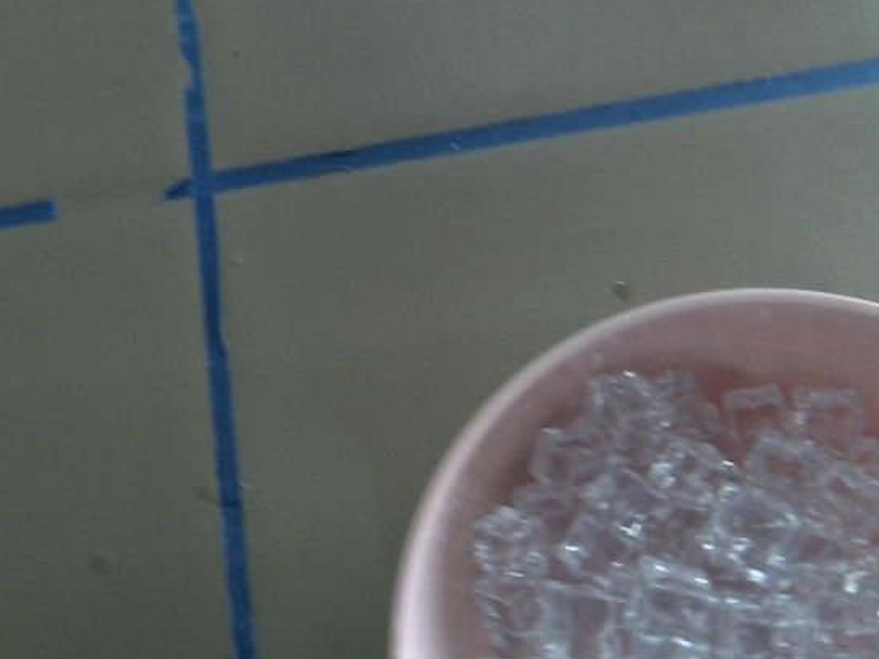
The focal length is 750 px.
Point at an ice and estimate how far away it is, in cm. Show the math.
Position in the image: (828, 415)
Endpoints: (828, 388), (828, 446)
Apparent size = 446 - 388 = 58 px
Actual size ≈ 1.9 cm
Depth = focal length · actual size / apparent size = 750 · 1.9 / 58 = 24.6 cm
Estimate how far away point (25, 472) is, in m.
0.334
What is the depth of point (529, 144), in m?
0.315
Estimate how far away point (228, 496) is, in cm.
31.8
